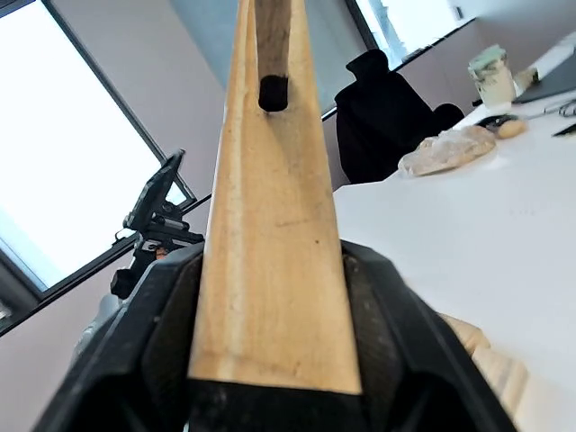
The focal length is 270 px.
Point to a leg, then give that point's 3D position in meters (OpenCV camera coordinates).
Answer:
[271, 199], at (-0.003, -0.010, 0.082)

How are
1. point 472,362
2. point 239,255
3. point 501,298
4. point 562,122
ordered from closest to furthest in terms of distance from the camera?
point 472,362
point 239,255
point 501,298
point 562,122

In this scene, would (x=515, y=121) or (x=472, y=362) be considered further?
(x=515, y=121)

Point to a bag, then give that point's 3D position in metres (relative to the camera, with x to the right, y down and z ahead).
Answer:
[454, 148], at (0.383, -0.183, 0.605)

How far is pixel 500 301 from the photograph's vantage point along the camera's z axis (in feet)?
0.946

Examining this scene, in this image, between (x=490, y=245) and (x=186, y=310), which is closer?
(x=186, y=310)

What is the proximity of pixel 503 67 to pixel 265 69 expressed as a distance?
906 millimetres

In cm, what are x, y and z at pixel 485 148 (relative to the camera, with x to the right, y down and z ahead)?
(43.8, -17.7, 58.7)

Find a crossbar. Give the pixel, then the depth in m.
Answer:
[272, 37], 0.080 m

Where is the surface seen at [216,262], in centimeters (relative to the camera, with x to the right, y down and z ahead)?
(-1.8, 0.8, 7.4)

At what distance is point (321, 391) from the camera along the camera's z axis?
0.062 m

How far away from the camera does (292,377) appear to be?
63mm

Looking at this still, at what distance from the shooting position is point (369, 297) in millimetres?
64

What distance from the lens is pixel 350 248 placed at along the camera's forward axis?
8.1 centimetres

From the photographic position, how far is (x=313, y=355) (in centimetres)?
6.5

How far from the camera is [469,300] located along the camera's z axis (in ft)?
1.018

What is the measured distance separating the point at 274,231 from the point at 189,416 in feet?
0.158

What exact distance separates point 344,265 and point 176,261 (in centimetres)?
4.6

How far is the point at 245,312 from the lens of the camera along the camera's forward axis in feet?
0.222

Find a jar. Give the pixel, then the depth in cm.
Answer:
(490, 76), 69.6 cm

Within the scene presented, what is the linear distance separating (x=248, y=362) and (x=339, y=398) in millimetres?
22

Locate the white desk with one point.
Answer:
[468, 234]
